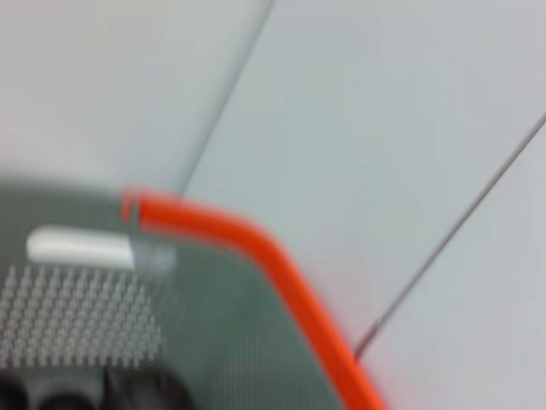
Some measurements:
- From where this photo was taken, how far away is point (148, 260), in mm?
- approximately 411 mm
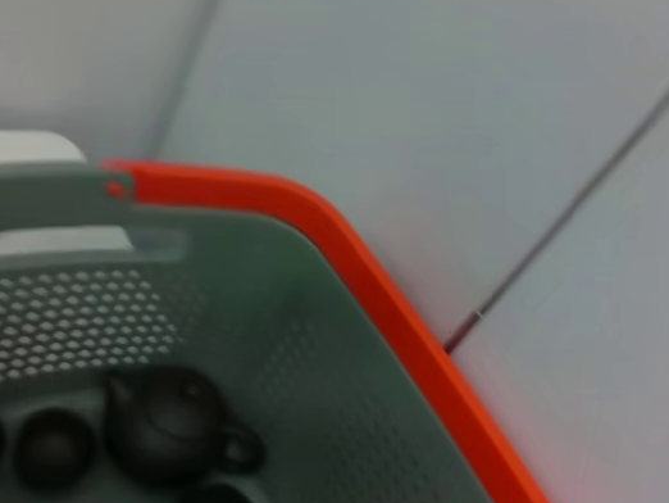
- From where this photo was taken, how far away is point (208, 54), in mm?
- approximately 647 mm
